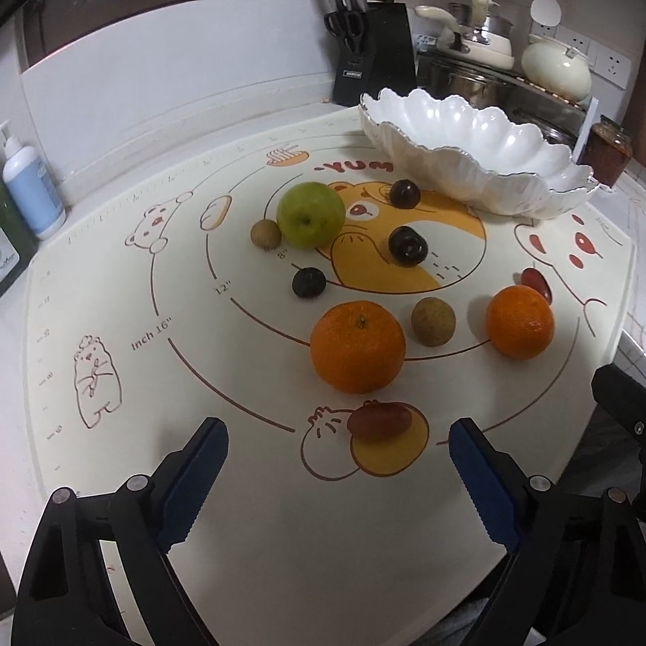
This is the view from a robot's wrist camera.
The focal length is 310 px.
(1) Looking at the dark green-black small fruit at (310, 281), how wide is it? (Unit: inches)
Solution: approx. 0.8 inches
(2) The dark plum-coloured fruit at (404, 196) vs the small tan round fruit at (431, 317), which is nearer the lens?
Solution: the small tan round fruit
